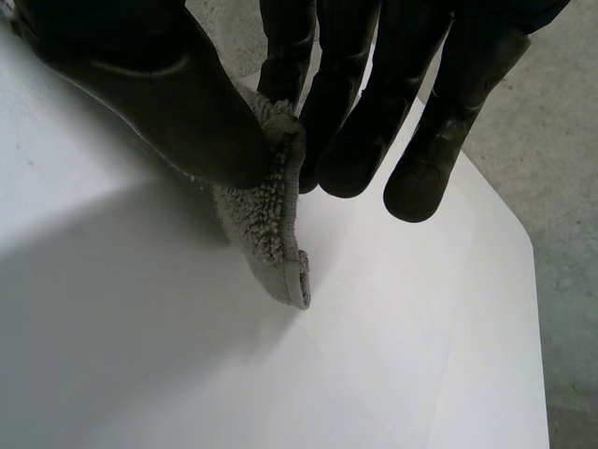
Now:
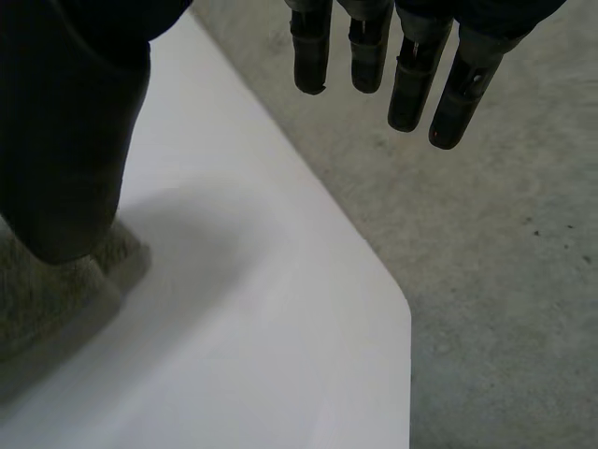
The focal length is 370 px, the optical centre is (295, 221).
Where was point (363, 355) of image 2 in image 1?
[494, 255]
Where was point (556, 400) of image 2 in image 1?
out of view
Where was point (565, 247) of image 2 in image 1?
out of view
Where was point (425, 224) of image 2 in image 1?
[548, 157]
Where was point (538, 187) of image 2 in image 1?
out of view
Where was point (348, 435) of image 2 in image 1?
[489, 299]
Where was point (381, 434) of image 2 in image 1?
[515, 312]
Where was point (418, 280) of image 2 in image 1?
[539, 213]
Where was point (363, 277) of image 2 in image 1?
[486, 202]
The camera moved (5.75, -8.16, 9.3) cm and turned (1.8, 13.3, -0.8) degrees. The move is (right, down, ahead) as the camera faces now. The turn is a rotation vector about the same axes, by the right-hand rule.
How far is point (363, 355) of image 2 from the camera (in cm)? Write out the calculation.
Same point in image 1: (494, 255)
Lens distortion: small
Without the rotation = (494, 255) rotated by (-1.8, -13.3, 0.8) degrees = (394, 265)
Shift in y = 265 - 355 = -90 px
Pixels from centre = 265 - 221 = 44 px
Depth = (focal length * move down - pixels from centre * move ahead) / shift = (370 * (-8.16) - 44 * 9.3) / (-90) = (-3019.2 - 409.2) / (-90) = -3428.4 / (-90) = 38.1 cm
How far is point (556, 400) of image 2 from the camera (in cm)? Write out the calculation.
Same point in image 1: out of view, so can't triangulate
Depth by eye: about 59.1 cm
